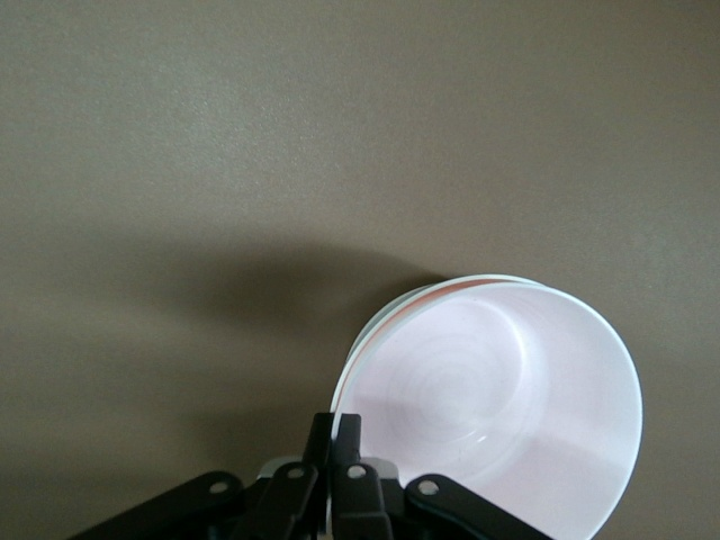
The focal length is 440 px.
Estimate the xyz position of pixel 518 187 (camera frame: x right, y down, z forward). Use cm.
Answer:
(7.2, -4.1, 20.1)

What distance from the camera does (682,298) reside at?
9.08 inches

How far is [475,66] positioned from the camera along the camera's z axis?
18.8cm

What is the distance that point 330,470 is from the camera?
12.5cm

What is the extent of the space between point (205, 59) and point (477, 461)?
0.674 feet

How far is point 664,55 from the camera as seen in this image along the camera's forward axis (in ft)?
0.67

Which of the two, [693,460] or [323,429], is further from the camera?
[693,460]

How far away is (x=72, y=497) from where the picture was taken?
185mm

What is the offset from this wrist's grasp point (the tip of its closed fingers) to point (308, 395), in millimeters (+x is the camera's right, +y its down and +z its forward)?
(-15, -7, 34)

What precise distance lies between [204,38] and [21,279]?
0.380ft

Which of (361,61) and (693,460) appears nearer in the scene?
(361,61)

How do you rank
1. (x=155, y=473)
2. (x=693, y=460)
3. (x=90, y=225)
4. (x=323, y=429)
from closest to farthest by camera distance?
1. (x=323, y=429)
2. (x=90, y=225)
3. (x=155, y=473)
4. (x=693, y=460)

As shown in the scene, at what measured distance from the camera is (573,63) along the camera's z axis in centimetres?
19.7

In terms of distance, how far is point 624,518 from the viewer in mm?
250

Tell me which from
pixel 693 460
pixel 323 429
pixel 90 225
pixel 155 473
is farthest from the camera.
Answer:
pixel 693 460

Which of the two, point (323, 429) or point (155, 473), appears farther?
point (155, 473)

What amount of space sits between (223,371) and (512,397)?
0.13 meters

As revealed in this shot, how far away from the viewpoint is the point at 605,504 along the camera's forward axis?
16.1 cm

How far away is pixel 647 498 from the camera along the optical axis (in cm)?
25.1

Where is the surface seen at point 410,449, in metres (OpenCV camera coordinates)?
(0.021, 0.080, 0.198)

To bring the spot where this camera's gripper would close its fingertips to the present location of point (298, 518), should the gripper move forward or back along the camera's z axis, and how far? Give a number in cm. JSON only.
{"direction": "back", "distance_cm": 6.9}

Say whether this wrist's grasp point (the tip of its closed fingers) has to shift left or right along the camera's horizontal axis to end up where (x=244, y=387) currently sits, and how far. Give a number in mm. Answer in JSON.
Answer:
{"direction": "left", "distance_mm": 42}

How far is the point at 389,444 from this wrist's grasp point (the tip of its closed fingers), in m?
0.04

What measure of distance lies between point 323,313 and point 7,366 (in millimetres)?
126

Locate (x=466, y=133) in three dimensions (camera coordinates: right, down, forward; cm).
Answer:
(4.5, -6.2, 19.2)

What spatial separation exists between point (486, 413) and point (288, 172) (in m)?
0.14

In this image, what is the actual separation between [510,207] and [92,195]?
176 millimetres
